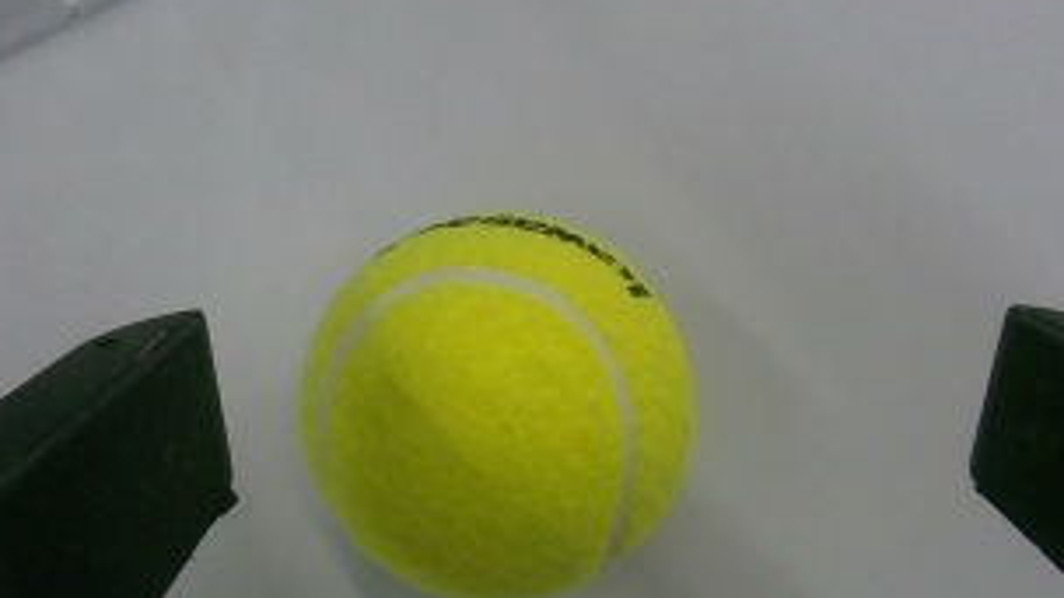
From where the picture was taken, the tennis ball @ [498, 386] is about 10.4 cm away.
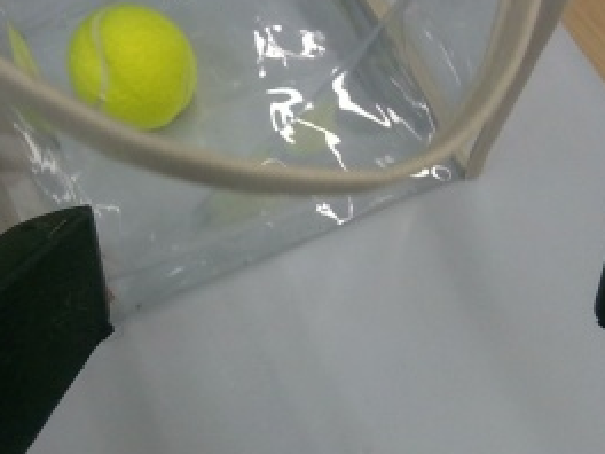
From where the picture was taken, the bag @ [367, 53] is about 32.0 cm away.
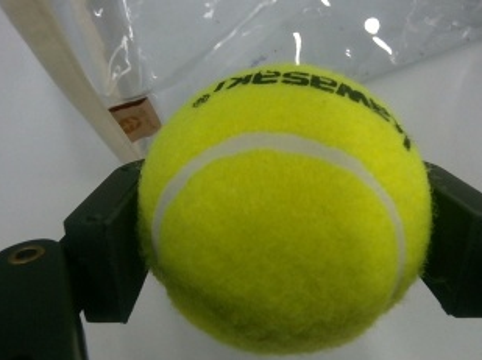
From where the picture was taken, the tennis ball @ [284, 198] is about 6.3 cm away.
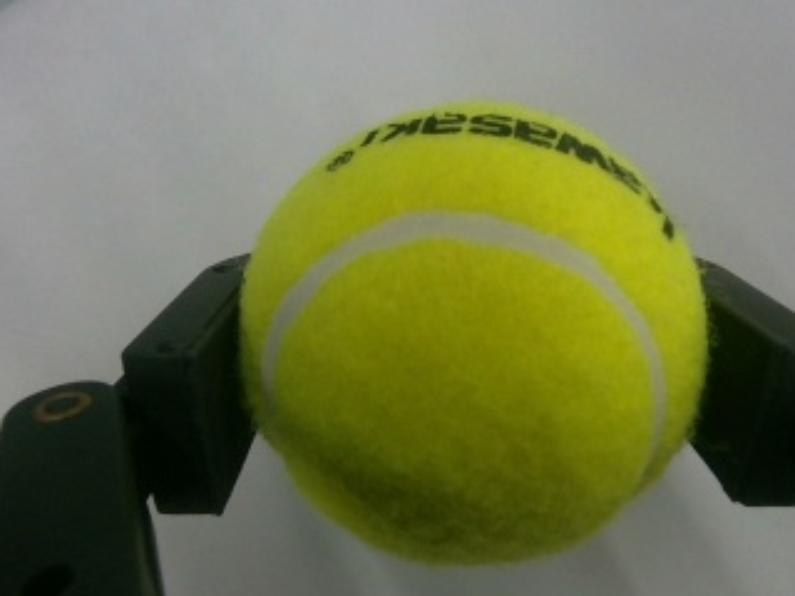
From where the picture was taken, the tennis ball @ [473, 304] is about 6.3 cm away.
